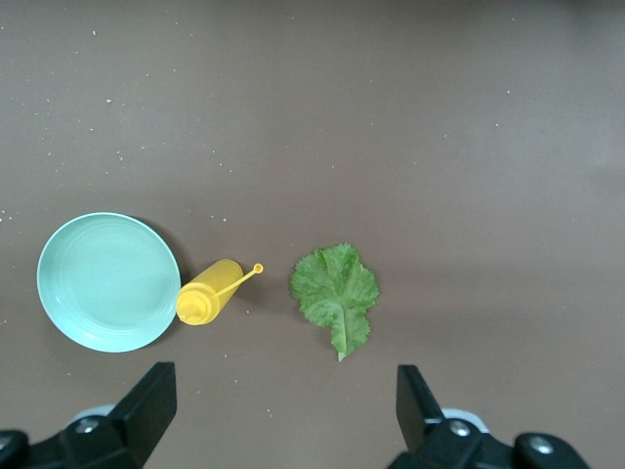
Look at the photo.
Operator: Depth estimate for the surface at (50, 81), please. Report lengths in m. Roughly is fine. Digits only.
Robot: 0.50
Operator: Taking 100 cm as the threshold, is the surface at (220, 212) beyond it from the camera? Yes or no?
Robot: No.
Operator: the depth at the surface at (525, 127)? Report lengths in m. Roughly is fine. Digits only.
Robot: 0.52
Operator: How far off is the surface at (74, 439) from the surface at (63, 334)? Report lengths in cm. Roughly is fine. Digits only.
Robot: 56
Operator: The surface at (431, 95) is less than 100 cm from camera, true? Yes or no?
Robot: Yes.
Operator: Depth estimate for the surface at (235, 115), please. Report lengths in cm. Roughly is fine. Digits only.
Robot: 51
